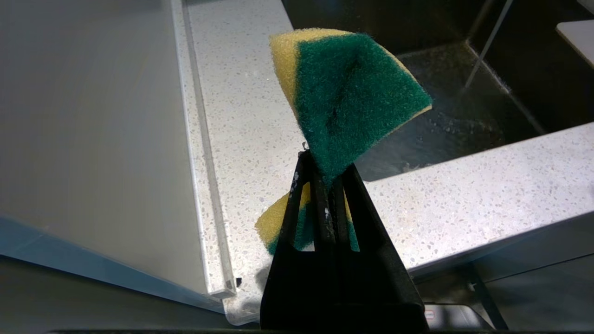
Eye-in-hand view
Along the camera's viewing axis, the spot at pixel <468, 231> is 33 cm out.
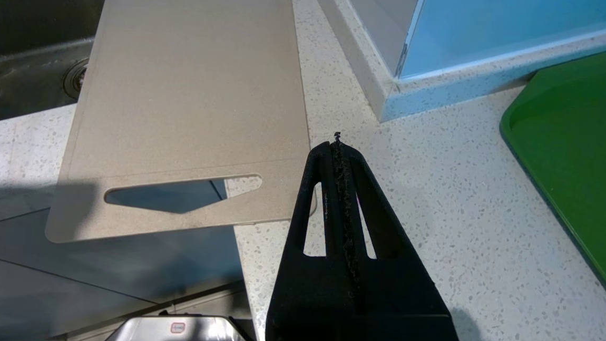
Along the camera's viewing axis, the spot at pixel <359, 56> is 35 cm out.
